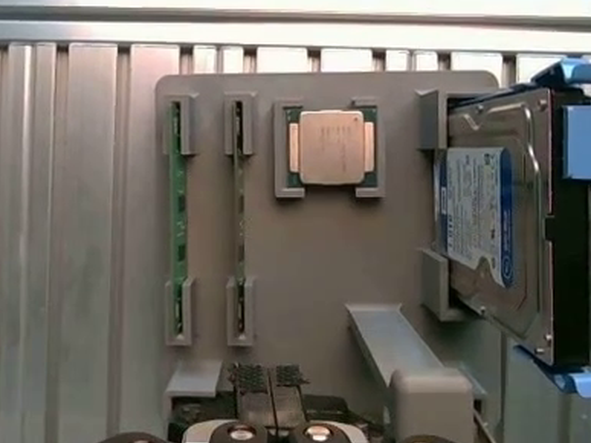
Does the square silver processor located at (x=329, y=156) surpass 9.6 cm in width? Yes or no? no
